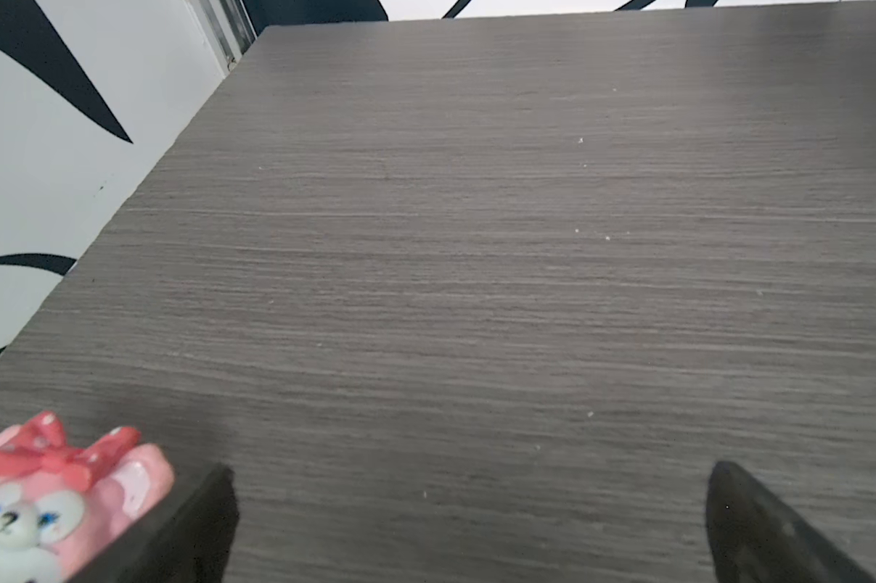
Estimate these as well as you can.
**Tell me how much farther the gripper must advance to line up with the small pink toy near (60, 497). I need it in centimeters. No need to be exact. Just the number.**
3

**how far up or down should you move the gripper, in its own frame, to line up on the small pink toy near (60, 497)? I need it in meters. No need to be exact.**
0.04 down

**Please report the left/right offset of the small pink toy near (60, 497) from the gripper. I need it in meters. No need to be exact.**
0.11 to the left

